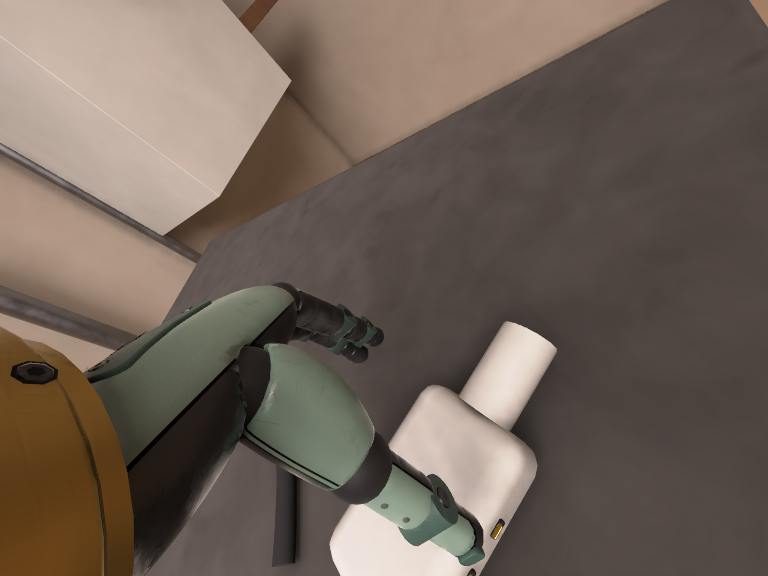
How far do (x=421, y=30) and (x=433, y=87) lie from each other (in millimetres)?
265

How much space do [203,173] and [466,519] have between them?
3.441 feet

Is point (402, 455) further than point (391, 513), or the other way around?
point (402, 455)

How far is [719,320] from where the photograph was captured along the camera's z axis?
0.450 feet

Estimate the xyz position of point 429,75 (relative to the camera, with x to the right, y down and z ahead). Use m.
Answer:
(0.235, -1.099, 1.671)

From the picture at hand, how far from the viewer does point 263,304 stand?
0.09 metres

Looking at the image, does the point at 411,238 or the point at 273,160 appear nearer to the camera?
the point at 411,238

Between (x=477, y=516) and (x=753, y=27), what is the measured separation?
31.7cm

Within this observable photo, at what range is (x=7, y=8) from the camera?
2.143 ft

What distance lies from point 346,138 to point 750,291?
2.25 metres

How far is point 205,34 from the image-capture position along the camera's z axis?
975 mm

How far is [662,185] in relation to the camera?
0.591 feet

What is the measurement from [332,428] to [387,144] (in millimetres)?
2231

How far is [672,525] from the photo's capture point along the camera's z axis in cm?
11.7

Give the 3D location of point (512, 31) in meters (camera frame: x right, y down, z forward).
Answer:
(0.571, -1.140, 1.437)

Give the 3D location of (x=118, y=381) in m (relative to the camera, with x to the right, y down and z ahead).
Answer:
(-0.044, 0.016, 0.054)

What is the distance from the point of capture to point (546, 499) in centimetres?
14.2

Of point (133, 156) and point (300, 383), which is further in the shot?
point (133, 156)

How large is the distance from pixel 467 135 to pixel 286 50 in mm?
1884

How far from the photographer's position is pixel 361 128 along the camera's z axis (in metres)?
2.03

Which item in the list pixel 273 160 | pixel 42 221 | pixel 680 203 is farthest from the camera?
pixel 273 160

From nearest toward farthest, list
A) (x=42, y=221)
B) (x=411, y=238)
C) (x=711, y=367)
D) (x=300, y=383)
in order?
(x=300, y=383), (x=711, y=367), (x=411, y=238), (x=42, y=221)

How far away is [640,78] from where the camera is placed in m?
0.23
